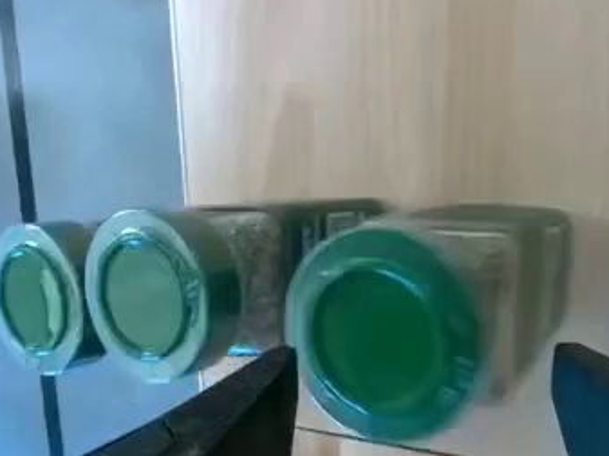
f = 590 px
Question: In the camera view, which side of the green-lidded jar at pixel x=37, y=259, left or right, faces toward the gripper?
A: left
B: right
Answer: B

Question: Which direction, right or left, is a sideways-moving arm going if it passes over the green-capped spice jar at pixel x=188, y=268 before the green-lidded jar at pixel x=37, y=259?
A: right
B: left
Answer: B

